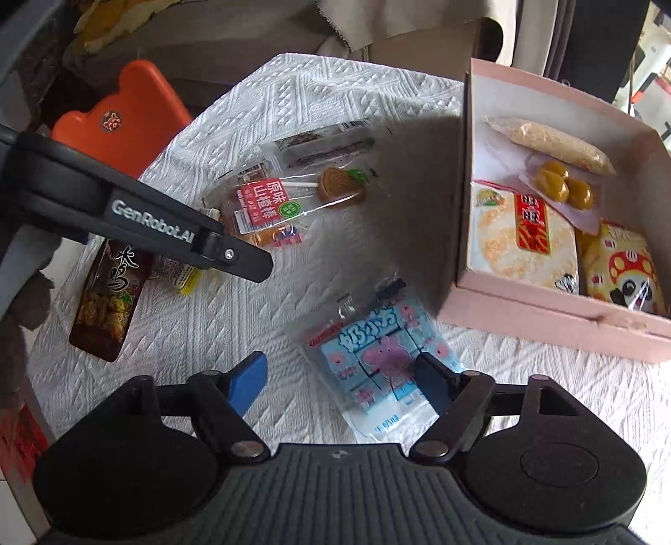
> Tell me the distance between the camera and the spot at column 294, row 327. [metres] Round it.
0.19 meters
> Is the spot at column 401, row 234 in excess of 0.4 meters from the lens? (Y/N)
N
> Tell me how far into the scene the spot at column 479, row 399 sits, measured from the camera. [metres] Round it.
0.07 meters
> Would you say the spot at column 594, row 294 or the spot at column 425, row 98 is farther from the camera?
The spot at column 425, row 98
> depth of the spot at column 346, row 533
[metres] Round it.
0.04 meters
> How far is the spot at column 434, row 157 from where the picture was taken? [metres] Round it.
0.23 meters
